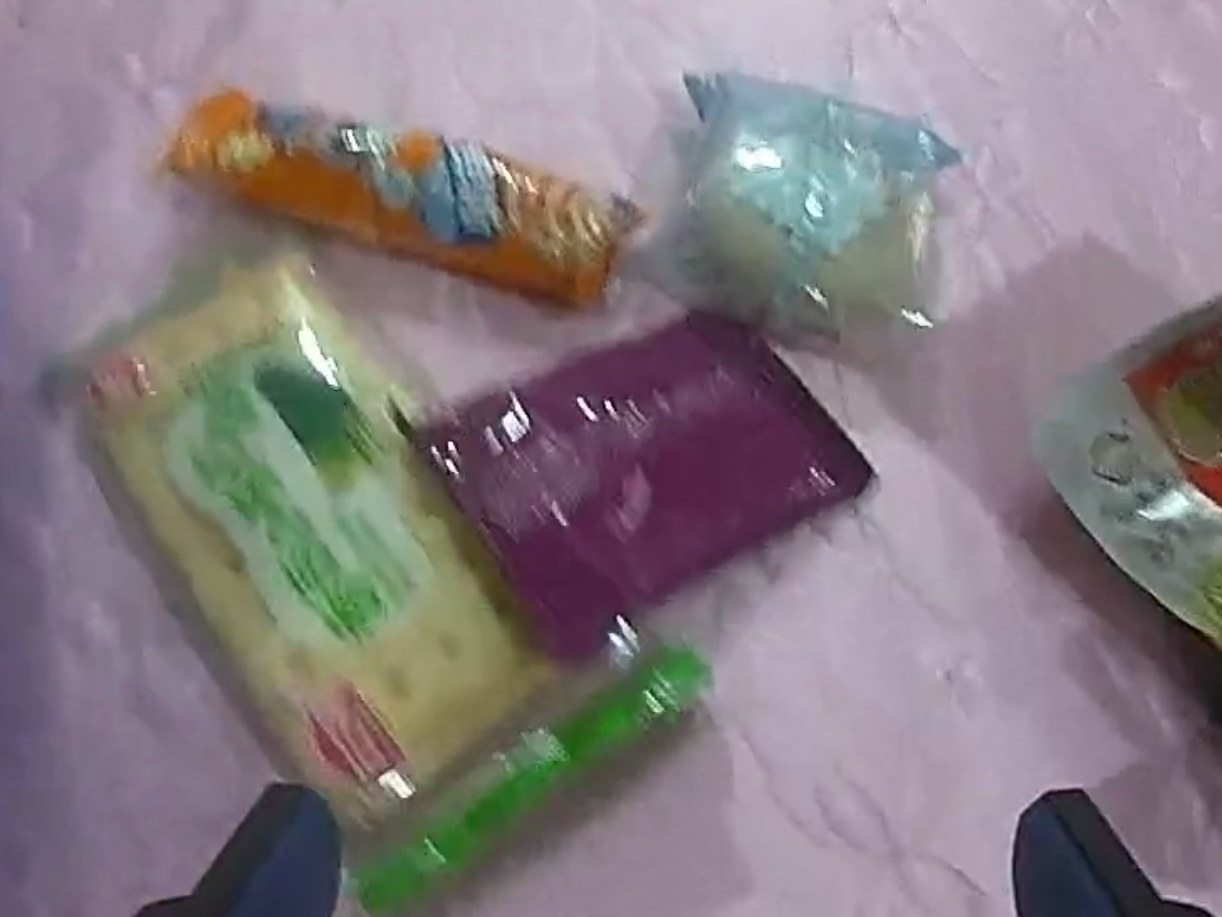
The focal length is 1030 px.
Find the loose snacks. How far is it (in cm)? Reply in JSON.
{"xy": [487, 415], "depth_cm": 18.7}
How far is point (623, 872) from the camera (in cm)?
16.7
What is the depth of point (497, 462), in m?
0.182
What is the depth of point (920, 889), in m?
0.170
